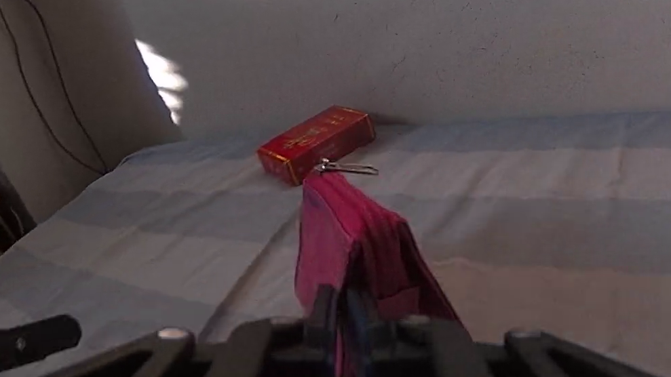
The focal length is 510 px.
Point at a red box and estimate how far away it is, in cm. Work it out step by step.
Pixel: (333, 133)
Endpoints: (268, 172), (366, 113)
Span in pixels = √((366 - 268)² + (172 - 113)²) = 114 px
Physical span ≈ 9.6 cm
Depth = focal length · physical span / span in pixels = 510 · 9.6 / 114 = 42.9 cm
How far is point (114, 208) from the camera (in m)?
0.49
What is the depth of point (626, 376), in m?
0.07
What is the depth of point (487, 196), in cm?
30.3
